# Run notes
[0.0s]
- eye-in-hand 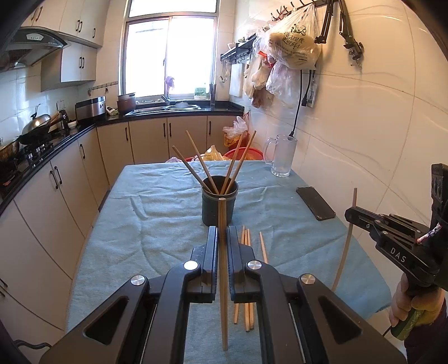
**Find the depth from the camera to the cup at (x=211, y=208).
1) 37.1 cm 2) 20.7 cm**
1)

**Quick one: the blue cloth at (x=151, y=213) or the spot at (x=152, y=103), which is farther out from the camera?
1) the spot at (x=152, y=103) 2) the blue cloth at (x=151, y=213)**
1)

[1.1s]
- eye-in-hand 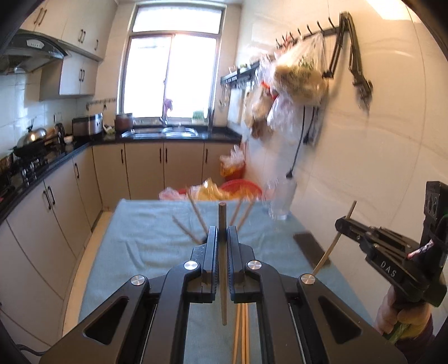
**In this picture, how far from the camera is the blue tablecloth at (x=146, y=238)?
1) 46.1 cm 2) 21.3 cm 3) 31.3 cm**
1)

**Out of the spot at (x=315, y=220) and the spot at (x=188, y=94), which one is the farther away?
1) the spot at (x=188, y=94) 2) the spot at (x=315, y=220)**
1)

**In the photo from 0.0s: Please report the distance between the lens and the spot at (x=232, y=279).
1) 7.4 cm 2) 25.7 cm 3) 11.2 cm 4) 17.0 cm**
1)

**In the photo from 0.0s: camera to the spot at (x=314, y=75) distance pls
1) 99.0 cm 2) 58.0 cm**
2)

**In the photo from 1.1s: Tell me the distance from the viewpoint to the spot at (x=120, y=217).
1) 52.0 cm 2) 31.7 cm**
1)

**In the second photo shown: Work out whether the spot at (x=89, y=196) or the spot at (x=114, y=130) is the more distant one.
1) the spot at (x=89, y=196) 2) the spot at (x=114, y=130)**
2)

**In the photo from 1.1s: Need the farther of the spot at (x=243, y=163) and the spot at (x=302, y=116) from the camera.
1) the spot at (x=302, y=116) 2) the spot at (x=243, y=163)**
2)

